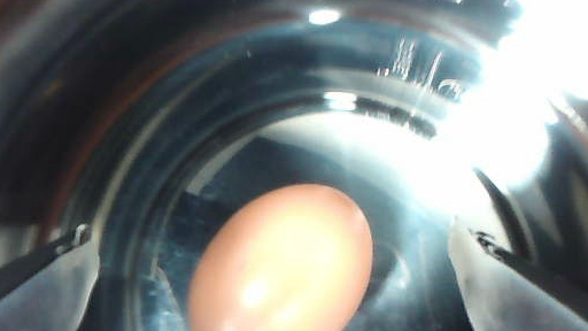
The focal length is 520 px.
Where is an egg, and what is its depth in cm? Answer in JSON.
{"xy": [280, 281], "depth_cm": 12.6}
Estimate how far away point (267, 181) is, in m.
0.193
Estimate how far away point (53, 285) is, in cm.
9.9
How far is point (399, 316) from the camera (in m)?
0.176
